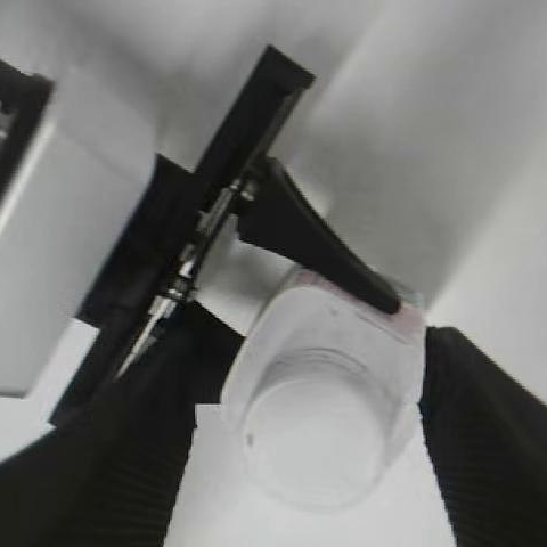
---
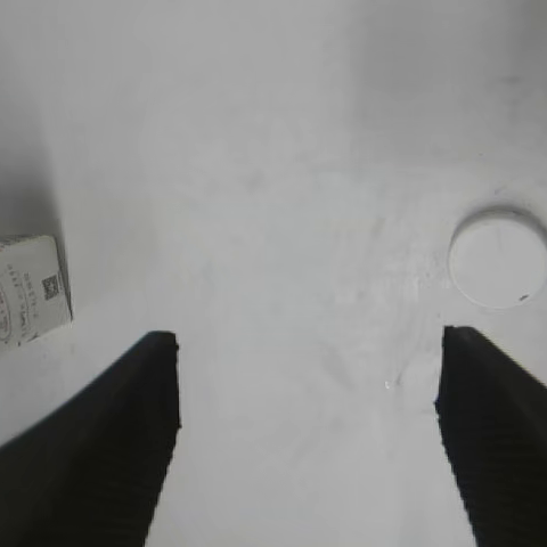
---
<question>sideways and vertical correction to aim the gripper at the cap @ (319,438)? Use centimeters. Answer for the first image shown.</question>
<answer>0.3 centimeters right, then 2.9 centimeters down</answer>
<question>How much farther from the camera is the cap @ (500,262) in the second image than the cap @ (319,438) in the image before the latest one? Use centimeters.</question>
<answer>9.4 centimeters</answer>
